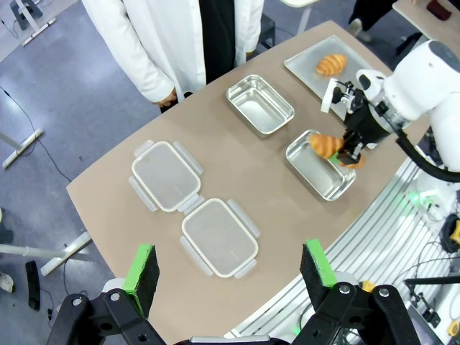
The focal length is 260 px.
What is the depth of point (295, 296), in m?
0.718
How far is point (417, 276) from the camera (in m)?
0.744
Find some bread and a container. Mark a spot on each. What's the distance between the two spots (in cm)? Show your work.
Bread: pixel (333, 64), depth: about 78.4 cm
Container: pixel (261, 107), depth: about 76.4 cm
Offset in the image plane: about 31.0 cm
Depth offset = 78.4 - 76.4 = 2.0 cm
Total distance = sqrt(offset in the image plane^2 + depth offset^2) = sqrt(31.0^2 + 2.0^2) = 31.1 cm
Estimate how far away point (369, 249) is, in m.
0.777
